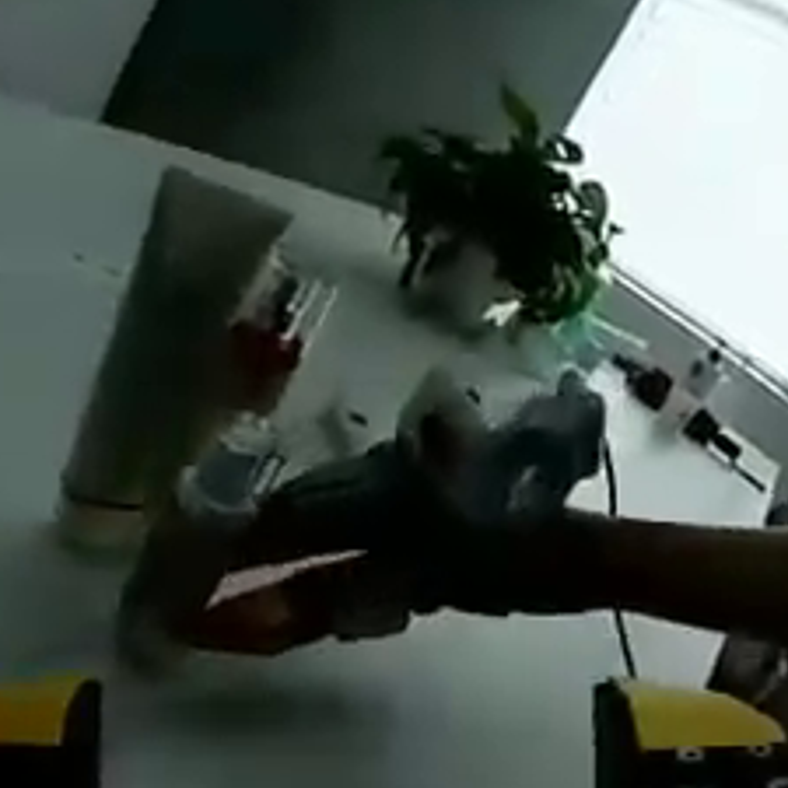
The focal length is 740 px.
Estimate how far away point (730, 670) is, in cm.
210.4
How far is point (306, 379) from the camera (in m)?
0.66
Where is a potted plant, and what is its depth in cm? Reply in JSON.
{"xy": [499, 215], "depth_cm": 107.2}
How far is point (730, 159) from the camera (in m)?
2.27
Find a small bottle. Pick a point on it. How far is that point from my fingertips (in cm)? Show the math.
Where the fingertips would meet: pixel (339, 640), depth: about 12.4 cm
Small bottle: pixel (187, 548), depth: about 26.8 cm
Forward = object depth - fingertip depth = 26.8 - 12.4 = 14.4 cm
Right of the fingertips: about -6.0 cm
Down from the fingertips: about 2.2 cm
Distance = sqrt(forward^2 + right^2 + down^2) = sqrt(14.4^2 + (-6.0)^2 + 2.2^2) = 15.8 cm
